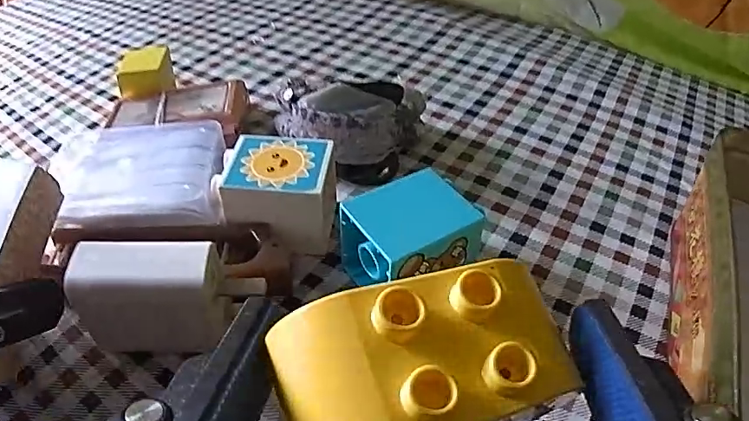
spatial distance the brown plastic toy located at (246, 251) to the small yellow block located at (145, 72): 130 millimetres
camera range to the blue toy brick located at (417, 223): 170 millimetres
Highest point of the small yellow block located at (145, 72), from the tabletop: 29 millimetres
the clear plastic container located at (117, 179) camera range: 189 millimetres
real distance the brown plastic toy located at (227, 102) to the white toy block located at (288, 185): 81 millimetres
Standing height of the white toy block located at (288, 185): 31 millimetres
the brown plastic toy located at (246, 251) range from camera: 179 millimetres
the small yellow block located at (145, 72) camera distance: 244 millimetres
